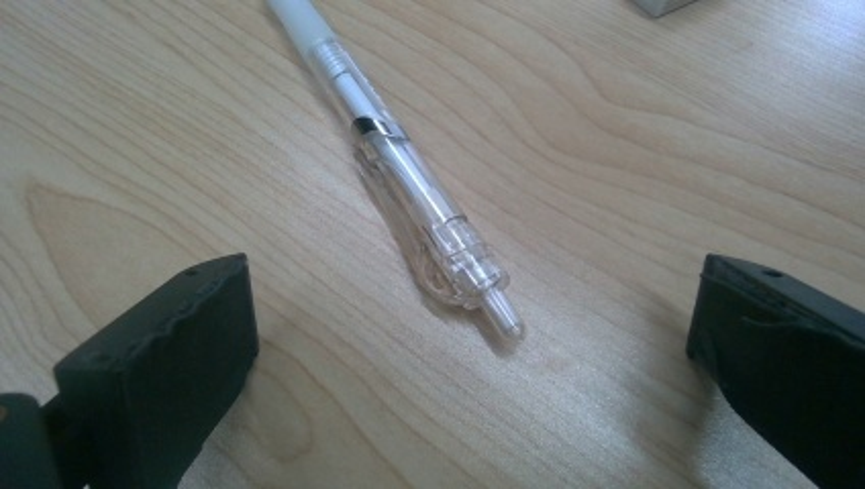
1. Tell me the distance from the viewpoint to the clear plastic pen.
9.8 centimetres
